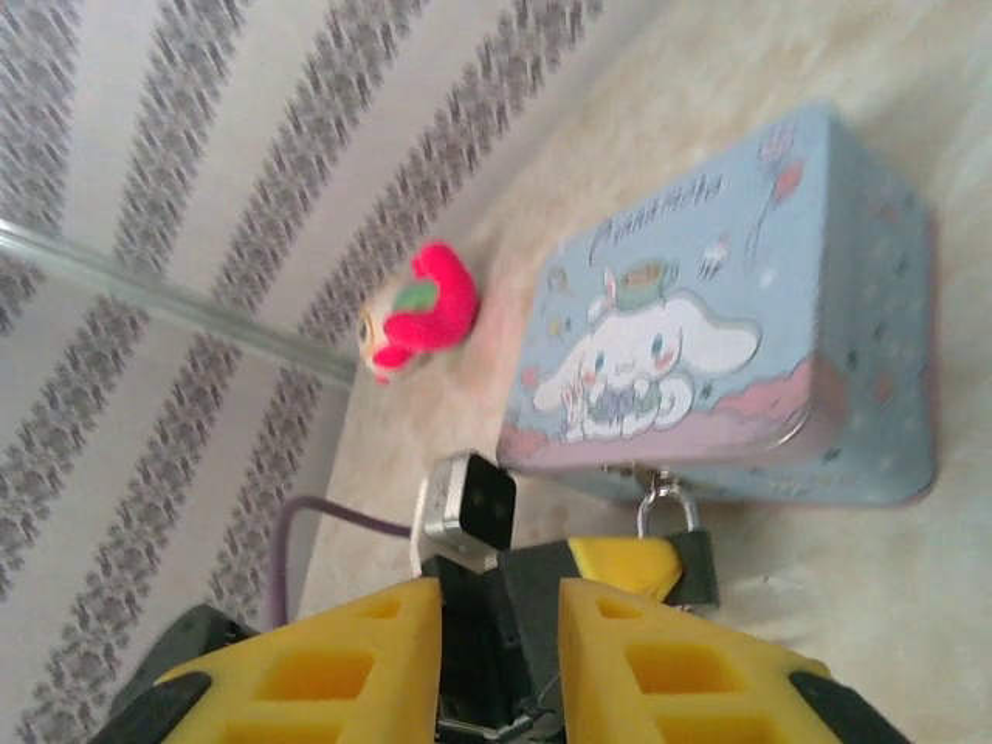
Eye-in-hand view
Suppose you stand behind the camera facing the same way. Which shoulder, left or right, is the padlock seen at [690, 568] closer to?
right

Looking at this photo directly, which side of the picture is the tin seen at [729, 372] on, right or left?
right

